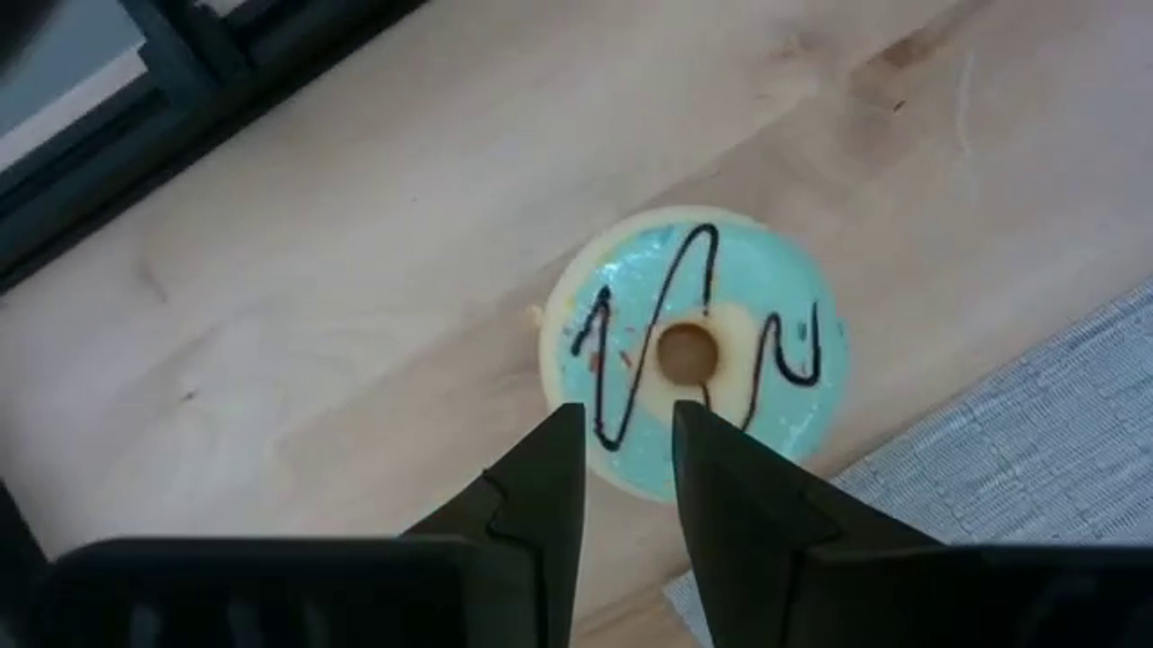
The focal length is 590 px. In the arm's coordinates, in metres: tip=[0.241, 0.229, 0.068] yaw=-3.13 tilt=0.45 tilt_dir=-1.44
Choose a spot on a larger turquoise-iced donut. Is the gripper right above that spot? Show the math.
Larger turquoise-iced donut: at (701, 342)
Where the gripper would land: (630, 420)
Error right in the picture ≈ 0.020 m
Error up in the picture ≈ 0.021 m
Picture right, in the arm's axes = (cos(yaw), sin(yaw)) = (cos(-3.13), sin(-3.13)) = (-1.000, -0.012)
Picture up, in the arm's axes = (-sin(yaw), cos(yaw)) = (0.012, -1.000)
Move = error right × picture right + error up × picture up = 0.020 × (-1.000, -0.012) + 0.021 × (0.012, -1.000) = (-0.020, -0.021) m
New position = tip + move = (0.241, 0.229) + (-0.020, -0.021) = (0.221, 0.208) m
Distance to move = √((-0.020)² + (-0.021)²) = 0.029 m
Lined up (within 0.02 m)? 0.029 ≥ 0.02, so no
